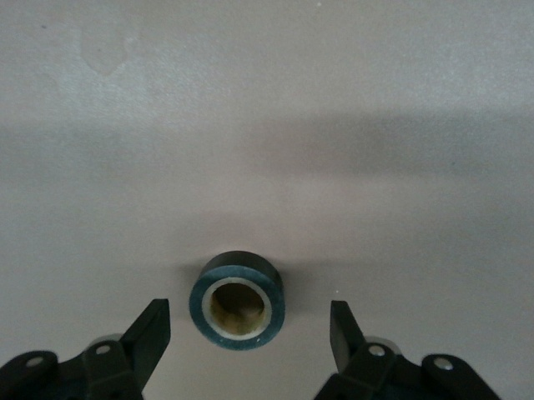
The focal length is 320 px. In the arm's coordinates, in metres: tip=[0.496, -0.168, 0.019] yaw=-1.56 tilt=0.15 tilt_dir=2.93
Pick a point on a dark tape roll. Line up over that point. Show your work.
Dark tape roll: pixel (236, 299)
Spot straight below the gripper: (253, 299)
Offset right in the picture ~ -0.010 m
Offset up in the picture ~ -0.001 m
Picture right, in the arm's axes = (cos(yaw), sin(yaw)) = (cos(-1.56), sin(-1.56)) = (0.011, -1.000)
Picture up, in the arm's axes = (-sin(yaw), cos(yaw)) = (1.000, 0.011)
Move = offset right * picture right + offset up * picture up = -0.010 * (0.011, -1.000) + (-0.001) * (1.000, 0.011) = (-0.001, 0.010) m
Target = tip + move = (0.496, -0.168) + (-0.001, 0.010) = (0.495, -0.158) m
Distance to move = sqrt((-0.001)**2 + 0.010**2) = 0.010 m
Lined up to begin with (within 0.02 m)? 0.010 < 0.02, so yes
